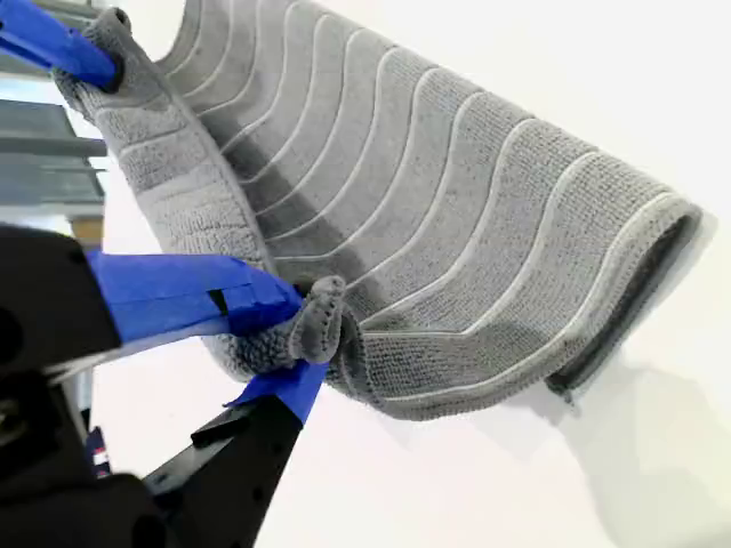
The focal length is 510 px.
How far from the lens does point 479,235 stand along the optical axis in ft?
0.620

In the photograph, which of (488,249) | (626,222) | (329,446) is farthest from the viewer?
(329,446)

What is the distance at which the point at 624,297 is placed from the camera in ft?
0.538

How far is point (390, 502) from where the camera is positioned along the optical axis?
0.861 ft

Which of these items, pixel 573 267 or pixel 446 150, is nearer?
pixel 573 267

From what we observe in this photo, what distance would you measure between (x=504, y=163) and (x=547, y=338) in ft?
0.205

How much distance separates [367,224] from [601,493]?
13.9cm

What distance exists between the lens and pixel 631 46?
6.17 inches

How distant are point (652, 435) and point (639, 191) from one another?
7.9 centimetres

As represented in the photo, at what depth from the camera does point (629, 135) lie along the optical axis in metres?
0.160

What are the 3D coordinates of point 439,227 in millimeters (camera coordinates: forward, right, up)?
(203, 27, 18)

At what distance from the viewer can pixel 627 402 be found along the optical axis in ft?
0.559

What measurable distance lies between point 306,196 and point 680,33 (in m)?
0.172

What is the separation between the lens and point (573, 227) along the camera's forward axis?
0.162 m

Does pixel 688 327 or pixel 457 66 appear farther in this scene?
pixel 457 66

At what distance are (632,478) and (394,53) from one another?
0.188 m

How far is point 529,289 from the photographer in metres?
0.172

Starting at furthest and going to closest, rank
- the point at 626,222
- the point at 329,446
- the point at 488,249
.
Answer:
the point at 329,446 > the point at 488,249 > the point at 626,222

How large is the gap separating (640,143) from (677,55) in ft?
0.084

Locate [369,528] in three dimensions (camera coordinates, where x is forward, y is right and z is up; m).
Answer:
(0.276, 0.000, -0.136)

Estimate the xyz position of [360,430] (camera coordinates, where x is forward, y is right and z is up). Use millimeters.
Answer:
(274, -5, -84)

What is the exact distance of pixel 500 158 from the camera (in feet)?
0.598

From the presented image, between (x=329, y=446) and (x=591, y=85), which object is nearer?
(x=591, y=85)
